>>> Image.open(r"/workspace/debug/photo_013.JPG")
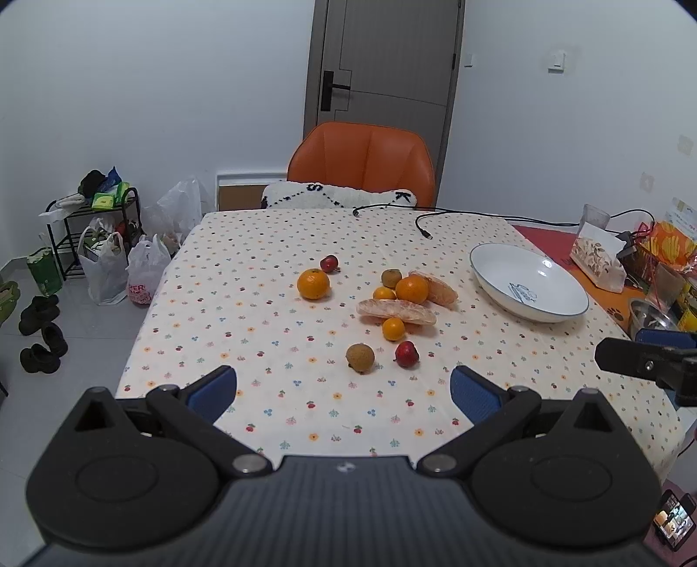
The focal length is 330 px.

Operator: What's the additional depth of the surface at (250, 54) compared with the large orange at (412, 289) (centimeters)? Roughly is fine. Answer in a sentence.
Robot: I'd say 96 cm.
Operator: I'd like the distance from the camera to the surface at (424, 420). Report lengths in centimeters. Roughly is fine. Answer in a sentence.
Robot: It's 27 cm away.
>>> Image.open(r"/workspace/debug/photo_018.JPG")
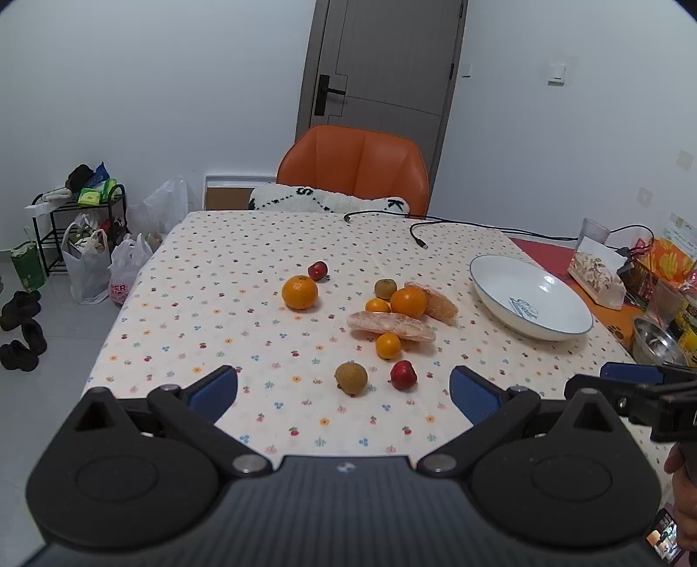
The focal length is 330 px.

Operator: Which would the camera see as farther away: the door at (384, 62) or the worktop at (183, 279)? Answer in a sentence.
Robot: I'd go with the door.
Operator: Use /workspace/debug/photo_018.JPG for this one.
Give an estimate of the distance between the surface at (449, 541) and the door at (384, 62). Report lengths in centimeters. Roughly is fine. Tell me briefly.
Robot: About 198 cm, straight-line.
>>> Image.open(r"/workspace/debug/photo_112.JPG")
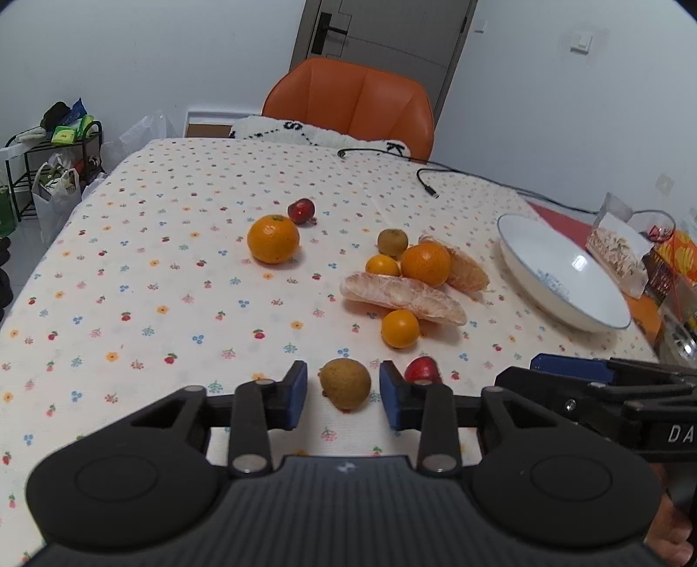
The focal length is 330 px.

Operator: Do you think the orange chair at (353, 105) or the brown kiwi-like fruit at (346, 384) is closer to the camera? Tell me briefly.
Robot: Should be the brown kiwi-like fruit.
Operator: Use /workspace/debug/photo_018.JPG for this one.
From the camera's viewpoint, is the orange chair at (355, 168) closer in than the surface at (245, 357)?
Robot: no
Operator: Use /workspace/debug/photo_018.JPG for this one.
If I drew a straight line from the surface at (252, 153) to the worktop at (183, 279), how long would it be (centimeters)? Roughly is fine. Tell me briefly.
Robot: Around 151 cm.
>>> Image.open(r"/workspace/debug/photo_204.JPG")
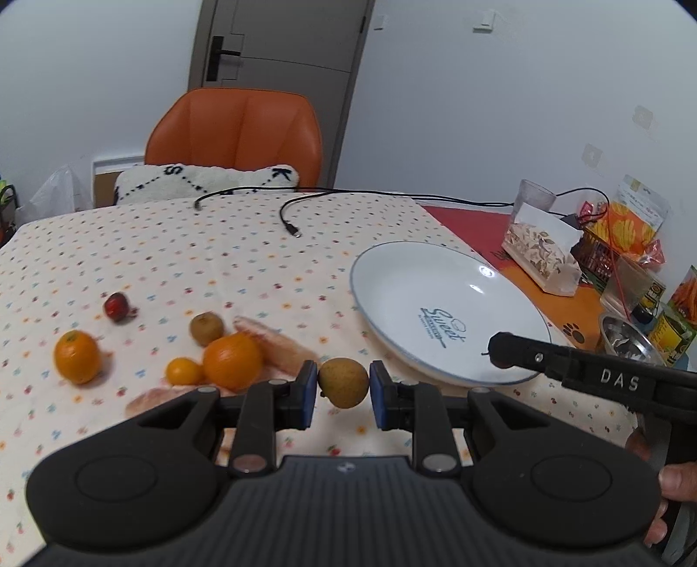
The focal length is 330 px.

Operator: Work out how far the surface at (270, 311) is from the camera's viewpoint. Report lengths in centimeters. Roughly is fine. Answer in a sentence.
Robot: That's 29 cm.
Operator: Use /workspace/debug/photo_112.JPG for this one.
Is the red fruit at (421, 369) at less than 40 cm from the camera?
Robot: yes
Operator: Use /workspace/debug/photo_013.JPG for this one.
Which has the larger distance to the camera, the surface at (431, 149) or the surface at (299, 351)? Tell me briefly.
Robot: Probably the surface at (431, 149).
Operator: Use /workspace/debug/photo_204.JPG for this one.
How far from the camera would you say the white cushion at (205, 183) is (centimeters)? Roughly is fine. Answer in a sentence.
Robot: The depth is 70 cm.
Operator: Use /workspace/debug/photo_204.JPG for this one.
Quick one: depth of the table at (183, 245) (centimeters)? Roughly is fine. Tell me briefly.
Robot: Looks like 35 cm.
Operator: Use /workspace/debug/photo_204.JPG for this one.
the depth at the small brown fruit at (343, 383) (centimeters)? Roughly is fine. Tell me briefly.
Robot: About 15 cm from the camera.
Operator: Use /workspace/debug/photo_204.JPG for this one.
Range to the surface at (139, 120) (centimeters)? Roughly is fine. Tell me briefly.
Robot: Approximately 118 cm.
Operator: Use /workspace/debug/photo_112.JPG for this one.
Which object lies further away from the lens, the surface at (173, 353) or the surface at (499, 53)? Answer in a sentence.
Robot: That would be the surface at (499, 53).
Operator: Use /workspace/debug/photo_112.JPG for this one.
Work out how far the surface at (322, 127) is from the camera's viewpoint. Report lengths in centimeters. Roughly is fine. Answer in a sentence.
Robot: The surface at (322, 127) sits about 85 cm away.
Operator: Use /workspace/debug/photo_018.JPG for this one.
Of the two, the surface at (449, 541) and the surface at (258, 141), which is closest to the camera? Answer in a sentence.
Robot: That's the surface at (449, 541).
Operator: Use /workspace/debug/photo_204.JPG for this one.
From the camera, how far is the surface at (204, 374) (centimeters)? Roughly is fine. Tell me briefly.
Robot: 20 cm from the camera.
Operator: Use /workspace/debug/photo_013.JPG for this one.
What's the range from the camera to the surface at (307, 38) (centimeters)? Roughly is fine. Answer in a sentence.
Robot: It's roughly 136 cm from the lens.
